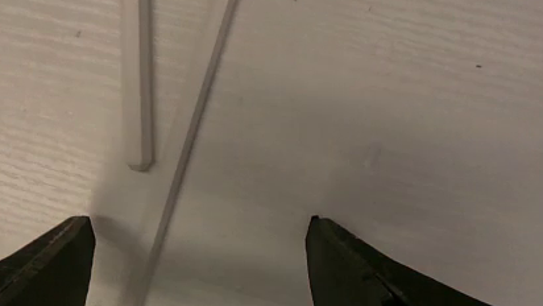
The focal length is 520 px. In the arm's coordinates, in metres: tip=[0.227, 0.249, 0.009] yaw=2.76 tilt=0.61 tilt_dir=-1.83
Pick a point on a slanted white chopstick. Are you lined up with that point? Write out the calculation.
Slanted white chopstick: at (189, 147)
Going straight down, the gripper lands at: (198, 226)
Offset right in the picture ≈ -0.002 m
Offset up in the picture ≈ 0.024 m
Picture right, in the arm's axes = (cos(yaw), sin(yaw)) = (cos(2.76), sin(2.76)) = (-0.928, 0.372)
Picture up, in the arm's axes = (-sin(yaw), cos(yaw)) = (-0.372, -0.928)
Move = offset right × picture right + offset up × picture up = -0.002 × (-0.928, 0.372) + 0.024 × (-0.372, -0.928) = (-0.007, -0.023) m
Target = tip + move = (0.227, 0.249) + (-0.007, -0.023) = (0.220, 0.226) m
Distance to move = √((-0.007)² + (-0.023)²) = 0.024 m
Lined up (within 0.02 m)? 0.024 ≥ 0.02, so no
